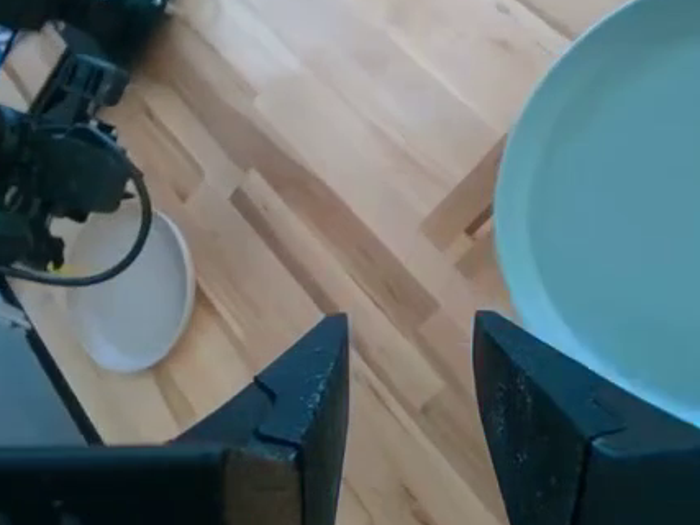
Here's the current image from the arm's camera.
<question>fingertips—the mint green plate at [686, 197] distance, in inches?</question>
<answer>6.7 inches</answer>
